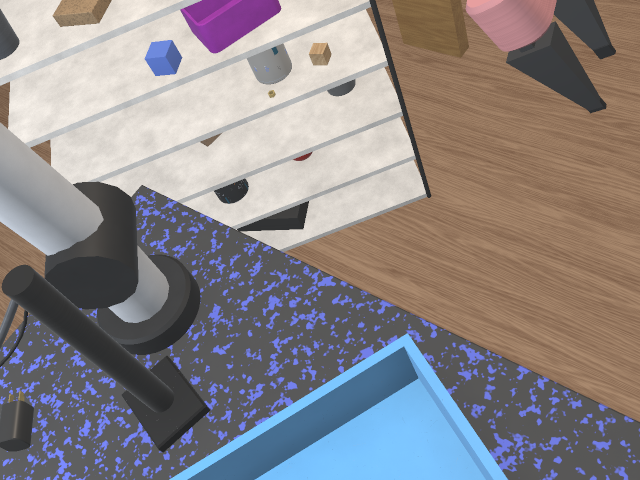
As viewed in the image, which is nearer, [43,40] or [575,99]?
[575,99]

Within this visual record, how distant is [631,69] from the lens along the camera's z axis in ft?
5.579

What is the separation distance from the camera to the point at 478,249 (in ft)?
5.097

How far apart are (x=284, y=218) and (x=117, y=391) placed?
0.897 m

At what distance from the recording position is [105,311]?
84.4 centimetres

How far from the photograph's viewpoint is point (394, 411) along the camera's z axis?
2.332 feet

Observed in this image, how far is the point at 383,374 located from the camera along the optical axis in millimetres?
685

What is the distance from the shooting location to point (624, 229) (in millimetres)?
1481

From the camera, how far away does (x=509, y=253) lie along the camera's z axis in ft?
5.009

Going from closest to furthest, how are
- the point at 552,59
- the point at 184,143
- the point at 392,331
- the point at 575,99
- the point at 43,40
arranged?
1. the point at 552,59
2. the point at 575,99
3. the point at 392,331
4. the point at 43,40
5. the point at 184,143

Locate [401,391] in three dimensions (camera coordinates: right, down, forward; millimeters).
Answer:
(79, 147, 720)

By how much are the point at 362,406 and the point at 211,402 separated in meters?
0.170

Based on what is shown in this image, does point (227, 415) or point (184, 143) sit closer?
point (227, 415)

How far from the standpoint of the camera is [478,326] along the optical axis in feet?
4.778

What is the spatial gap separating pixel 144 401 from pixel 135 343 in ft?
0.274

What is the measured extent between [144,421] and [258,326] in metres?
0.155

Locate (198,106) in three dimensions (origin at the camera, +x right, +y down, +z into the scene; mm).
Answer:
(-234, -257, 1425)
